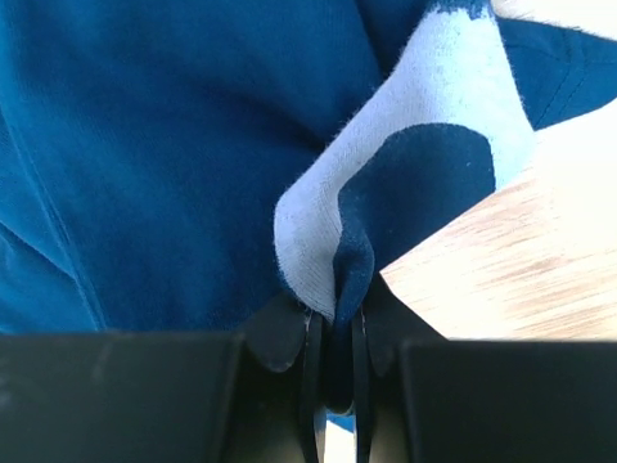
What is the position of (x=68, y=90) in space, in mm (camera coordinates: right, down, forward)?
(-82, -48, 176)

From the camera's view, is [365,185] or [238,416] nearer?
[238,416]

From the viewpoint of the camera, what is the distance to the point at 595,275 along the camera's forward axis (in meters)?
0.193

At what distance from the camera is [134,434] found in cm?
3.3

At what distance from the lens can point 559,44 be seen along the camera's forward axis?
15.7 cm

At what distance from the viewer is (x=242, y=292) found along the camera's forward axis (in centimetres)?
19.4

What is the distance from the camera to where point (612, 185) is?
17.8 centimetres

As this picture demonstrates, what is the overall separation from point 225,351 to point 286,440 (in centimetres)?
2.8

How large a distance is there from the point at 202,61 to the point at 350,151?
6.1 centimetres

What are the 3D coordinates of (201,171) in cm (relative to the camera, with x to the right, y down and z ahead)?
(-3.8, -2.1, 18.2)

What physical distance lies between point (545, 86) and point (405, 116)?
0.164 ft

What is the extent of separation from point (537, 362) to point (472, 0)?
0.146 m

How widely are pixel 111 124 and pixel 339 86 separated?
80 mm

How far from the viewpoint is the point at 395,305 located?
102 millimetres

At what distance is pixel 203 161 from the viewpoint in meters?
0.181

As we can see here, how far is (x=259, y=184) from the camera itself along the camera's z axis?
0.183 meters

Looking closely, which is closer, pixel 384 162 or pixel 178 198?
pixel 384 162

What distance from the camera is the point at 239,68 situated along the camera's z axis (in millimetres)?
173

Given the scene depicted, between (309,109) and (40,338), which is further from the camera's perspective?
(309,109)

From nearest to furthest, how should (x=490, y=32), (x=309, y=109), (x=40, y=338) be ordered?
(x=40, y=338)
(x=490, y=32)
(x=309, y=109)

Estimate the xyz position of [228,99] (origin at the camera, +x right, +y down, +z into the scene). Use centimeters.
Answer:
(-2.8, -4.7, 17.8)

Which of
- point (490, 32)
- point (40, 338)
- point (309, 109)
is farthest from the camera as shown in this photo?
point (309, 109)

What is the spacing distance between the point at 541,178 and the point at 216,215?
0.398 feet
